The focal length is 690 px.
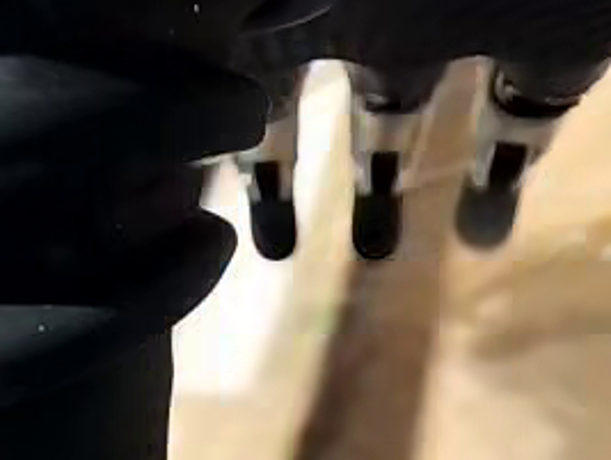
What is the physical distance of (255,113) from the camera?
0.074 metres

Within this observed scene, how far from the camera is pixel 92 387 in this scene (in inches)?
2.74

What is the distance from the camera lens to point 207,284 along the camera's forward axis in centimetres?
7.5

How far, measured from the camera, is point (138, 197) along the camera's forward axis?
0.064 m

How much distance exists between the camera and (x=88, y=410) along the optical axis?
0.070 m

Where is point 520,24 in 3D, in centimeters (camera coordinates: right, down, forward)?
(2.9, -2.7, 9.9)

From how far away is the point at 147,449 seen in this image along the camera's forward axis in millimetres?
79

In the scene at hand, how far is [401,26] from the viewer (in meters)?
0.098

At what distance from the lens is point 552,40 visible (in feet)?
0.342

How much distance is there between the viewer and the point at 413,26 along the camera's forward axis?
9.8 centimetres
